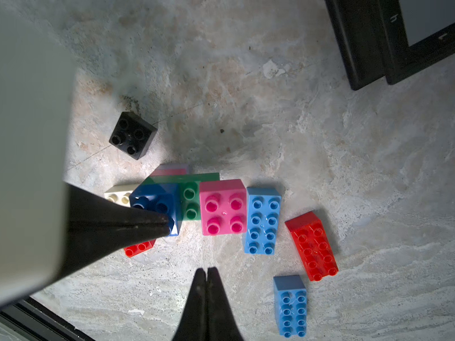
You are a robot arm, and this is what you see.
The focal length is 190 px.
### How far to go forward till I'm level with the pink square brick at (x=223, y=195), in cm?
The pink square brick at (x=223, y=195) is 4.2 cm ahead.

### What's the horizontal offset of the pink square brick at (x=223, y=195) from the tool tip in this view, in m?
Close to 0.013 m right.

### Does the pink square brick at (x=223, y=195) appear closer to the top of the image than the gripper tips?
Yes.

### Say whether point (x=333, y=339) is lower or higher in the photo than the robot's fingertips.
In the photo, point (x=333, y=339) appears lower than the robot's fingertips.

